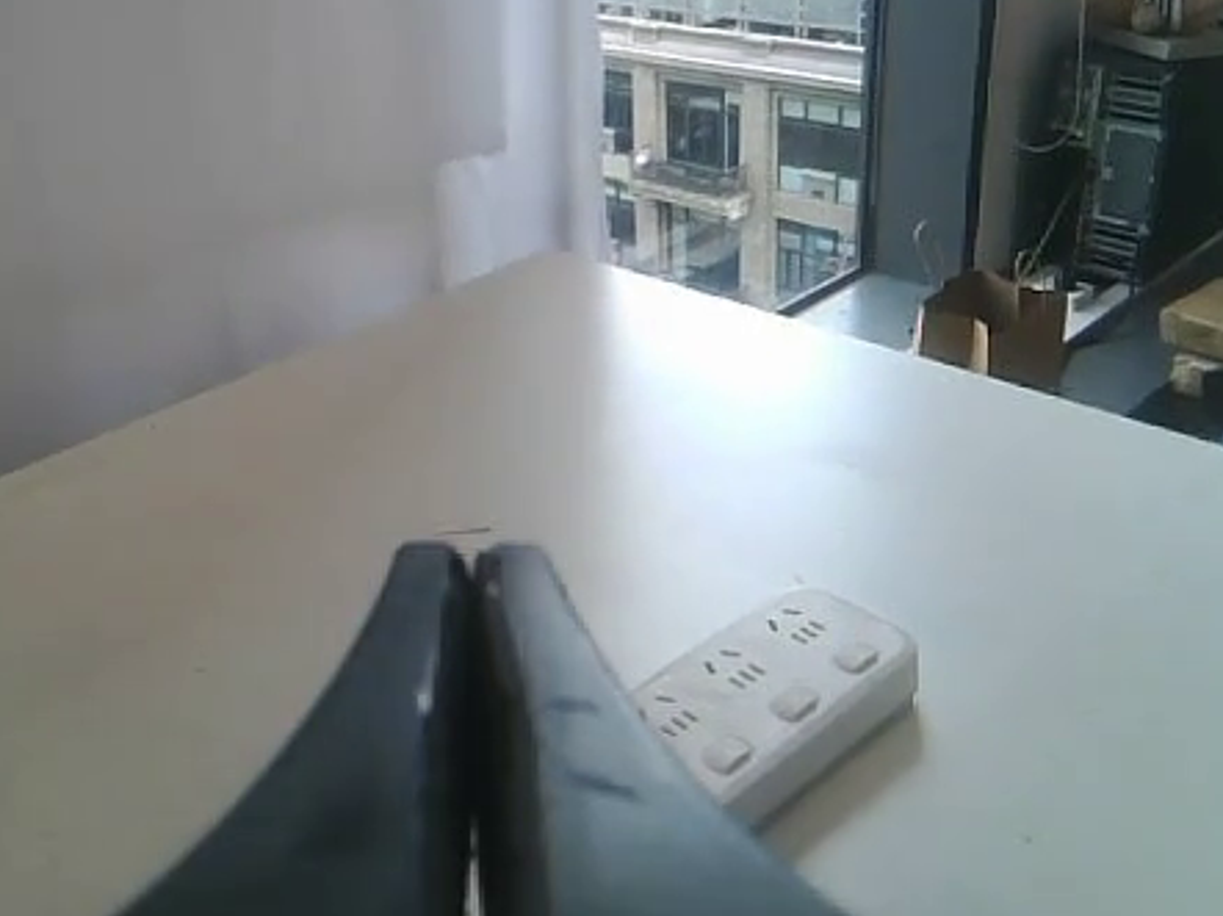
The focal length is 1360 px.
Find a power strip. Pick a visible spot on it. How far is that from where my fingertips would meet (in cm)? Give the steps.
Where the fingertips would meet: pixel (470, 642), depth ≈ 12.0 cm
Power strip: pixel (784, 687), depth ≈ 52.7 cm
Forward = object depth - fingertip depth = 52.7 - 12.0 = 40.7 cm
Right of the fingertips ≈ 12.7 cm
Down from the fingertips ≈ 12.6 cm
Straight-line distance = sqrt(forward^2 + right^2 + down^2) = sqrt(40.7^2 + 12.7^2 + 12.6^2) = 44.5 cm
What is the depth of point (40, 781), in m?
0.56
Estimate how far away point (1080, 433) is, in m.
0.76
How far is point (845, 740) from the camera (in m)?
0.52
